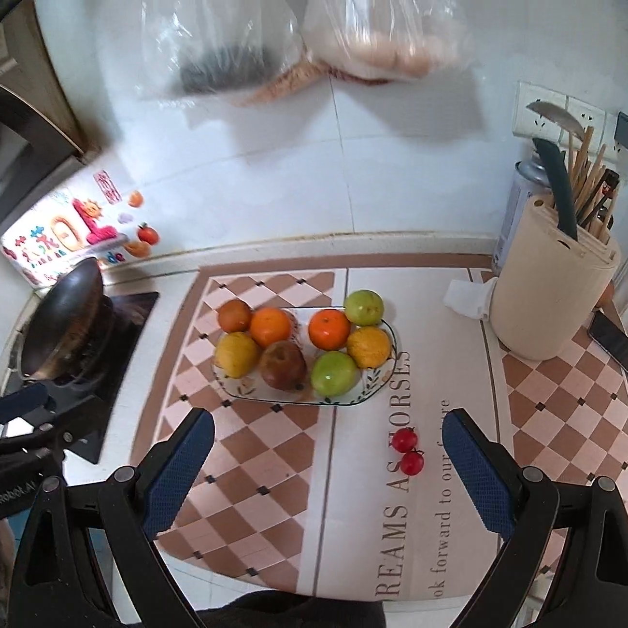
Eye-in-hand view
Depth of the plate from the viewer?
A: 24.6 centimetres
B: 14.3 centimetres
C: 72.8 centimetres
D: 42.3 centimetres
D
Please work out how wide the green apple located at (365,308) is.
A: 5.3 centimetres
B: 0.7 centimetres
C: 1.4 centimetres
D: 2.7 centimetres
A
